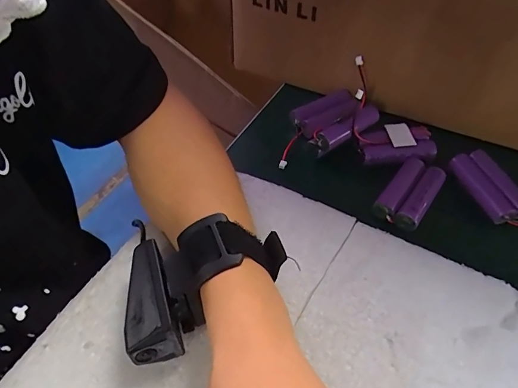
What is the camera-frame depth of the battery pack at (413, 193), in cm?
30.8
